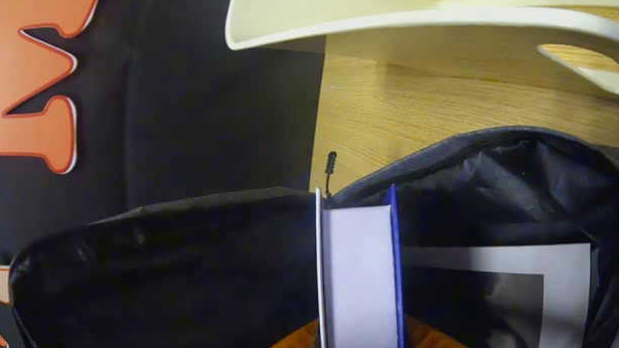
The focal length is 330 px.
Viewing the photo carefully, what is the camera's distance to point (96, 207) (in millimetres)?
428

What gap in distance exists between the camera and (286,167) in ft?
1.855

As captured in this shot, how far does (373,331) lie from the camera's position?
4.18 inches

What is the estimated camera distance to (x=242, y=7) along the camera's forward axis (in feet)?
0.647

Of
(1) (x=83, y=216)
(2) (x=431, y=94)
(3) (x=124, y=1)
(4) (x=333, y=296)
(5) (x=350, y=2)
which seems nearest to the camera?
(4) (x=333, y=296)

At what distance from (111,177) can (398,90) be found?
426mm

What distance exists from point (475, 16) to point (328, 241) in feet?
0.330

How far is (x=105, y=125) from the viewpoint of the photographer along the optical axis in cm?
39.9

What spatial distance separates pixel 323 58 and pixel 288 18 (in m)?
0.337

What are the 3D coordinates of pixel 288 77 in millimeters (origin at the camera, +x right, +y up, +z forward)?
(-38, 180, 512)

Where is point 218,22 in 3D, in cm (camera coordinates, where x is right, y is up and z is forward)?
(-14.3, 25.8, 42.4)

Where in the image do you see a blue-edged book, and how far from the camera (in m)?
(361, 321), 0.108 m

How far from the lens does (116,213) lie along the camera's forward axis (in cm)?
45.2

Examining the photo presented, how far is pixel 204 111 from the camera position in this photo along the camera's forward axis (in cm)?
46.6

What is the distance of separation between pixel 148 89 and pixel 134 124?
6.1 centimetres

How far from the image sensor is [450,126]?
0.264m

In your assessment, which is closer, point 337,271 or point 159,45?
point 337,271

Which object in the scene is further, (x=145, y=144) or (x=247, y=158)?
(x=247, y=158)
